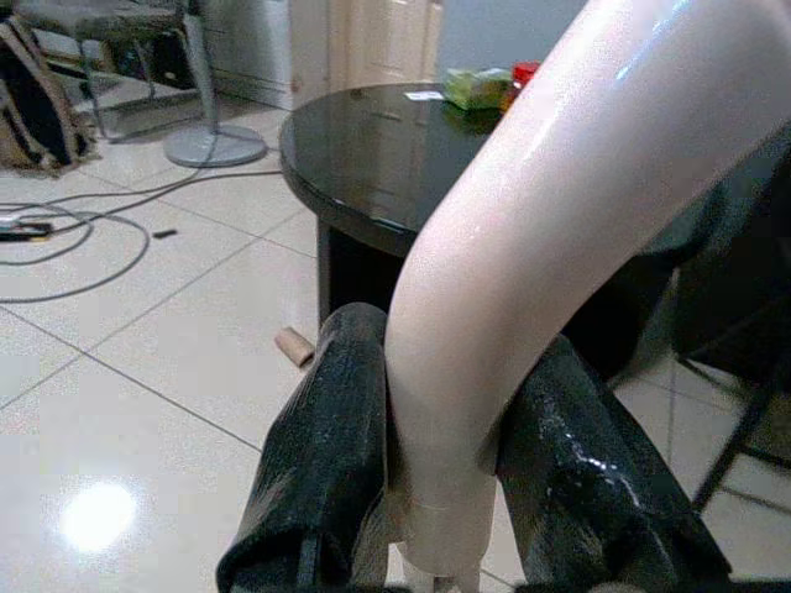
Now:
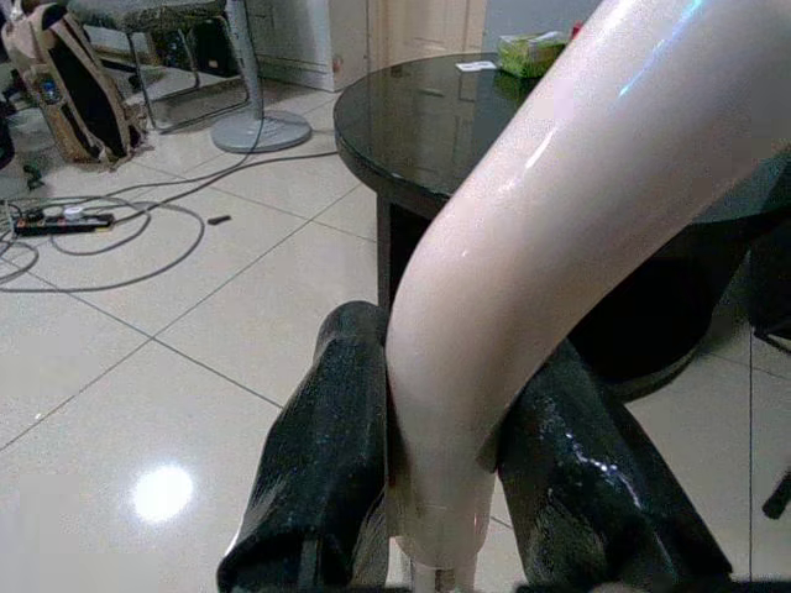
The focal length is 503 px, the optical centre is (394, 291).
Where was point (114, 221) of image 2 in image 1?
[52, 231]
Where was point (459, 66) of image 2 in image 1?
[407, 94]
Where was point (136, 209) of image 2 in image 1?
[78, 219]
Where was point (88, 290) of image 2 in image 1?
[17, 302]
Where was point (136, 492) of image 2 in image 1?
[56, 515]
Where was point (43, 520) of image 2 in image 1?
out of view
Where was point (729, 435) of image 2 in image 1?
hidden
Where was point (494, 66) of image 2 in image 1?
[442, 96]
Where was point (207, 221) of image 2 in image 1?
[152, 235]
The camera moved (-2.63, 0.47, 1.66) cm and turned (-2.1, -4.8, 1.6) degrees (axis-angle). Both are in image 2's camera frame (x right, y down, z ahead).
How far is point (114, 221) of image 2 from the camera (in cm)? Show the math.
Match in image 1: (52, 231)
Lens distortion: small
Corrected for the turn = (52, 231) rotated by (2.1, 4.8, -1.6) degrees = (107, 224)
Disparity in x = 107 − 114 = -7 px, too small to triangulate
Depth ≈ 132.1 cm
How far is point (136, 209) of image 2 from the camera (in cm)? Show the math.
Match in image 1: (78, 219)
Lens distortion: small
Corrected for the turn = (78, 219) rotated by (2.1, 4.8, -1.6) degrees = (130, 212)
Disparity in x = 130 − 136 = -6 px, too small to triangulate
Depth ≈ 136.4 cm
